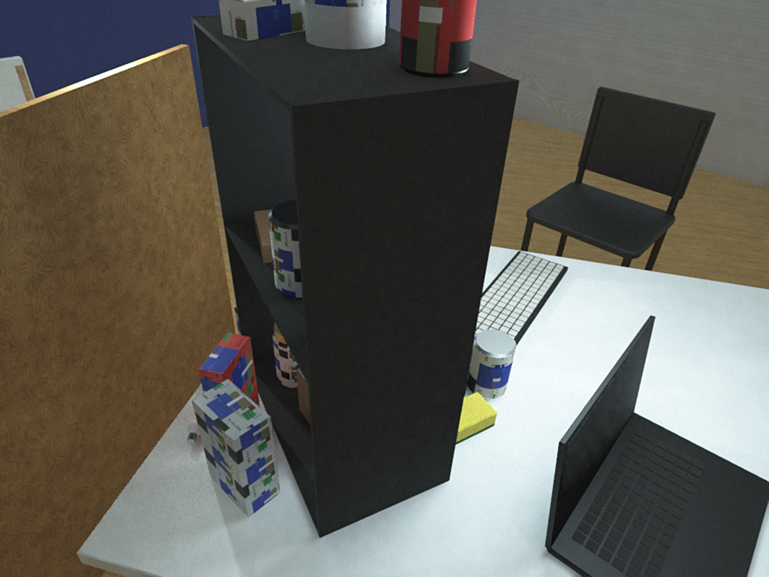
1. Any idea how far the laptop @ x=647, y=491 is from the bulb @ x=192, y=431?
about 71.8 cm
2. Which one is less deep in the scene, the point at x=212, y=176 or the bulb @ x=192, y=431?
the bulb @ x=192, y=431
3. What's the camera's distance to the laptop @ x=647, y=491?
about 82.5 cm
4. How distant is the can @ x=491, y=363 from the point at x=80, y=445?
about 92.4 cm
5. Find out if the point at x=643, y=430 is farther than 200 cm from the camera
Reply YES or NO.
NO
6. How far is the can @ x=491, y=363 from me, looking through this camera?
about 93.0 cm
7. What depth would a depth sensor at the camera report for the box @ x=238, y=445?
about 69.2 cm
